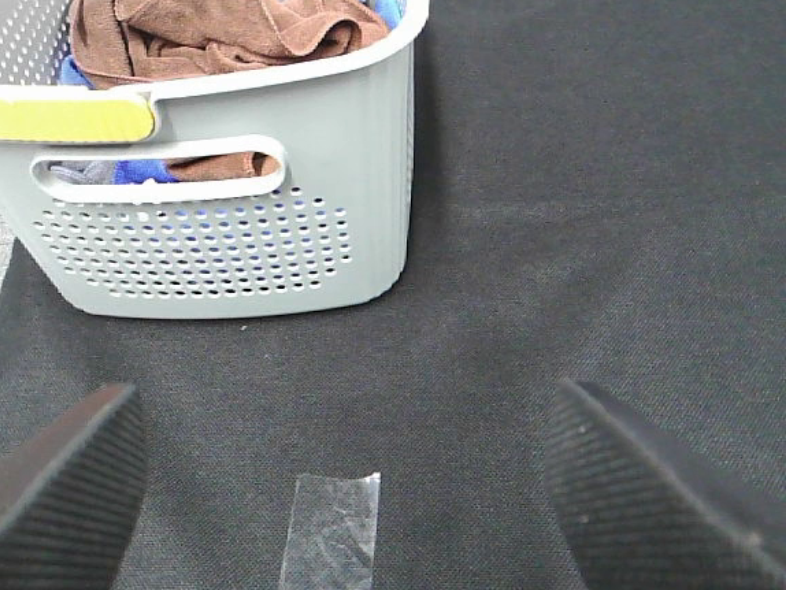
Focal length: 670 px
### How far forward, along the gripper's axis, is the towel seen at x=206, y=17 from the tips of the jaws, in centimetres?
Around 38.2 centimetres

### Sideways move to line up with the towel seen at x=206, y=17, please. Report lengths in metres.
Left 0.088 metres

